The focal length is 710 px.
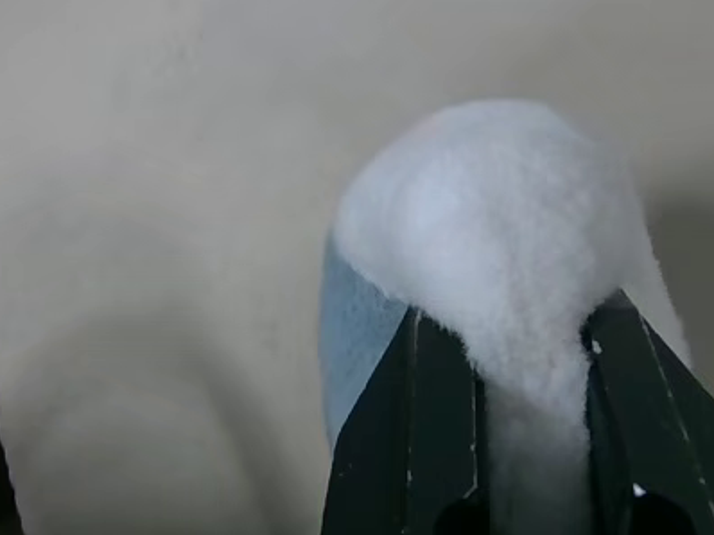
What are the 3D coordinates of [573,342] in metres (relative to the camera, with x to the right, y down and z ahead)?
(0.022, 0.008, 0.072)

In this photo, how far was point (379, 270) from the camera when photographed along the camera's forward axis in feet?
0.29

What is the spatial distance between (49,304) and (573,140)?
19.0 cm

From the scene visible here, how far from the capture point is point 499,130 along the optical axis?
0.08m

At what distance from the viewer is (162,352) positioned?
0.650 ft

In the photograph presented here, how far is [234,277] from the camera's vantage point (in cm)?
19.5

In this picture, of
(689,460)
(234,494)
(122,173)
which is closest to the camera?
(689,460)

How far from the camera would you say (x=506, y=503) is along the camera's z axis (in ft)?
0.23

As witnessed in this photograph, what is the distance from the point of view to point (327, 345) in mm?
103

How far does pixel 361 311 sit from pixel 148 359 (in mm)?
123

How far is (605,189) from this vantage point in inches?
3.08

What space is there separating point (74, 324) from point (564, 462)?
18.1cm

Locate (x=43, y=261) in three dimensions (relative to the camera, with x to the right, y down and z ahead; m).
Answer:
(-0.099, -0.002, 0.235)

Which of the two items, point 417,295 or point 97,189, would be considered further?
point 97,189

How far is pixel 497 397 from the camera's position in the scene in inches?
2.77

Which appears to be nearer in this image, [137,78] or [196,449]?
[196,449]

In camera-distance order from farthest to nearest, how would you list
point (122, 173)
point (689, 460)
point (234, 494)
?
point (122, 173) → point (234, 494) → point (689, 460)

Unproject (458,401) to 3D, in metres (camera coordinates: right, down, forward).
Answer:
(0.010, 0.013, 0.067)

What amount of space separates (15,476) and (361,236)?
0.16 metres

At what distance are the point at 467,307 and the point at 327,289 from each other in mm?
35

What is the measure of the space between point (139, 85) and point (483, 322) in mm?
209

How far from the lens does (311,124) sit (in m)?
0.20

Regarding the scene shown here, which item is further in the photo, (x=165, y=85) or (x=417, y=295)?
(x=165, y=85)
